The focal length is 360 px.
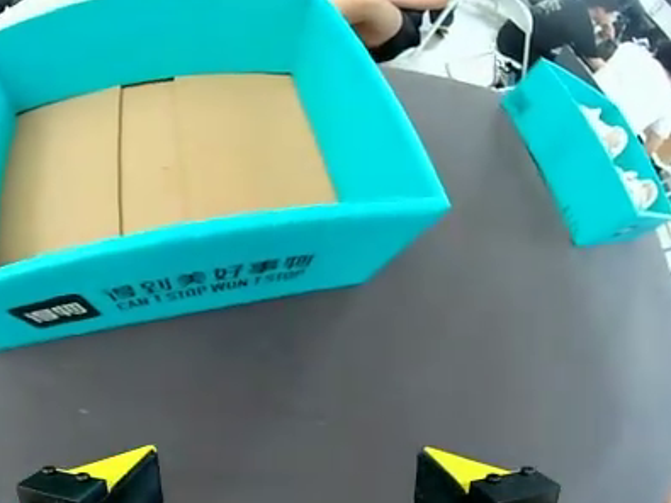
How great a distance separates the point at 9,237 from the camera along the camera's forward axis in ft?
0.793

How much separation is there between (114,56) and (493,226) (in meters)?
0.499

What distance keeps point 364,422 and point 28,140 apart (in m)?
0.470

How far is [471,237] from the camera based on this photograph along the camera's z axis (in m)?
0.420

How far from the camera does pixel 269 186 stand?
348 mm

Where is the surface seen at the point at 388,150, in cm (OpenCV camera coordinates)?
(4.2, -7.9, 27.1)

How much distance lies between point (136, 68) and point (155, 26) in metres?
0.064

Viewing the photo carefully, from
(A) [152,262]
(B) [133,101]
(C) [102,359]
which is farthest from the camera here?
(B) [133,101]

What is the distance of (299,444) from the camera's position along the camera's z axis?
26.5 centimetres

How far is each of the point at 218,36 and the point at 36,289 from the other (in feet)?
1.085

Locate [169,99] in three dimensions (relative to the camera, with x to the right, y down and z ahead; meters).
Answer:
(-0.181, -0.184, 0.357)

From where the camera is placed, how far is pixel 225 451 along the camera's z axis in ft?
0.798

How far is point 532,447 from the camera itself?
0.338 metres

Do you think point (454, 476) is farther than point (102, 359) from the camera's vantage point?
No

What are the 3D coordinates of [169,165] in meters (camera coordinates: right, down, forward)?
(-0.160, -0.091, 0.323)

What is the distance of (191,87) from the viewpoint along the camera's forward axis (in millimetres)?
374

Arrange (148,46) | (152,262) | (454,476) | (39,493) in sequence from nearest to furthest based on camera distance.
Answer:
(39,493), (454,476), (152,262), (148,46)

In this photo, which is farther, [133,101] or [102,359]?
[133,101]

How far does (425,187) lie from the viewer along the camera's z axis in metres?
0.235

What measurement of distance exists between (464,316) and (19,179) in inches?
19.81

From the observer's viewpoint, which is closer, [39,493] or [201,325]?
[39,493]

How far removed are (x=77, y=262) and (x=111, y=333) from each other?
0.137 m

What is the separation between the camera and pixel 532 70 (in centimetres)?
51.1
